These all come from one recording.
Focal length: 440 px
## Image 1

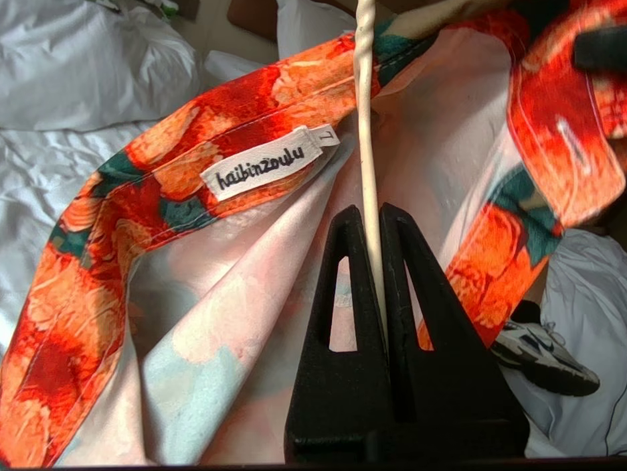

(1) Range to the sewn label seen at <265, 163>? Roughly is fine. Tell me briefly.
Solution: Close to 17 cm.
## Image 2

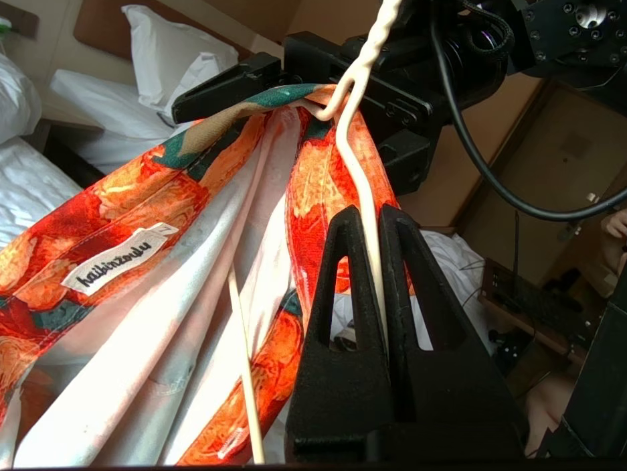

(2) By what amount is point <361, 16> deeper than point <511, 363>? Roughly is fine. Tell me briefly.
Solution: 161 cm.
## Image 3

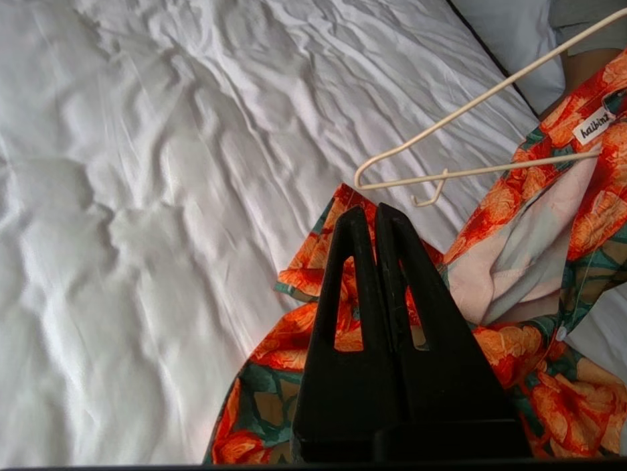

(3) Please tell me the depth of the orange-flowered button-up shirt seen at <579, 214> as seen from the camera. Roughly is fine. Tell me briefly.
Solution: Somewhere near 31 cm.
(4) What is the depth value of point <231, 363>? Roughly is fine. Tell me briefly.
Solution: I'd estimate 36 cm.
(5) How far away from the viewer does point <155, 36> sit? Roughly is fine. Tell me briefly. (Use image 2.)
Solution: It's about 208 cm away.
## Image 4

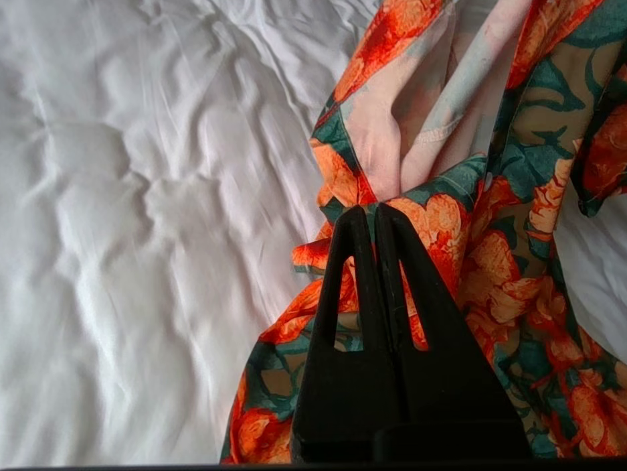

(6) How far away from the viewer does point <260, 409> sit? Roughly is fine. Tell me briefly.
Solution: That's 31 cm.
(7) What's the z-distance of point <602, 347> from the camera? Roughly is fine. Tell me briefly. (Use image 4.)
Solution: That's 48 cm.
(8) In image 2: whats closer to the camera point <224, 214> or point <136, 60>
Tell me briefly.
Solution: That would be point <224, 214>.
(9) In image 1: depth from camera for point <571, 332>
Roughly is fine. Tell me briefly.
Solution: Somewhere near 109 cm.
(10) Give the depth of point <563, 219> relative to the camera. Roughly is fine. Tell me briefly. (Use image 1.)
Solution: It's 14 cm away.
